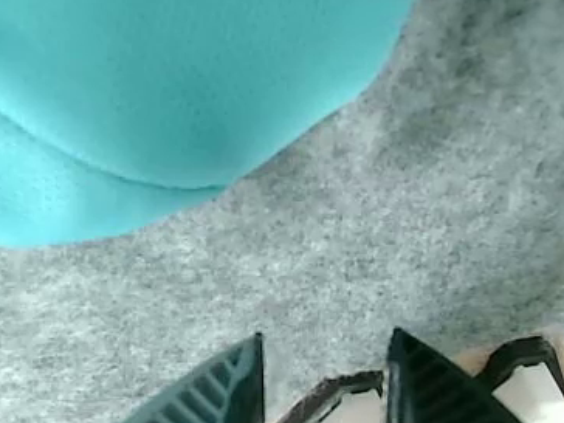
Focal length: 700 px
How far is the surface at (377,301) located from the surface at (312,24)? Answer in a sentence.
=> The segment joining the surface at (377,301) and the surface at (312,24) has a length of 0.084 m.
Straight-line distance, the surface at (479,55) to the surface at (288,244)? Answer in a sentence.
=> The straight-line distance between the surface at (479,55) and the surface at (288,244) is 0.055 m.
Need the farther of the surface at (126,333) and the surface at (312,24) from the camera. Answer in a sentence.
=> Looking at the surface at (126,333) and the surface at (312,24), the one further back is the surface at (126,333).
Say the depth of the surface at (479,55). Answer in a sentence.
=> The camera sees the surface at (479,55) at a depth of 0.128 m.
How far from the camera would you say the surface at (377,301) is? Answer in a sentence.
=> The camera sees the surface at (377,301) at a depth of 0.168 m.
Depth of the surface at (270,233) from the viewer? Answer in a sentence.
=> The distance from the camera to the surface at (270,233) comes out to 0.148 m.
How far back from the lens is the surface at (288,244)? Answer in a sentence.
=> From the viewpoint of this photo, the surface at (288,244) is 0.151 m away.
